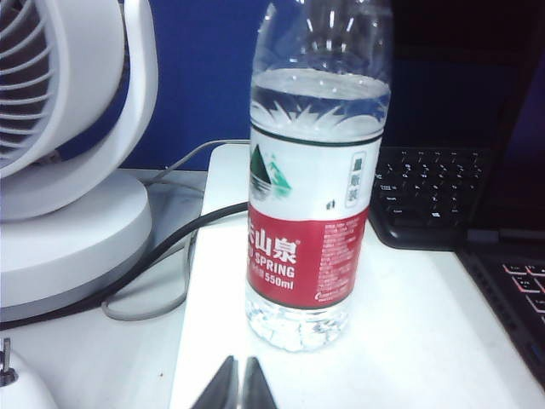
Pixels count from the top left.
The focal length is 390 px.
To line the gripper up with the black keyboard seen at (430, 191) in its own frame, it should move 149 millimeters to the right and 86 millimeters down.
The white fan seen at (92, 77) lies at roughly 262 millimeters from the camera.
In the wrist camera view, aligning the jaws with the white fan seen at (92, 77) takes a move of 119 millimeters to the left and 28 millimeters up.
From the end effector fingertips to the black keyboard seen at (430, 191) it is 314 millimeters.
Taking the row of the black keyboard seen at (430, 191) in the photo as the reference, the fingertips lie below it.
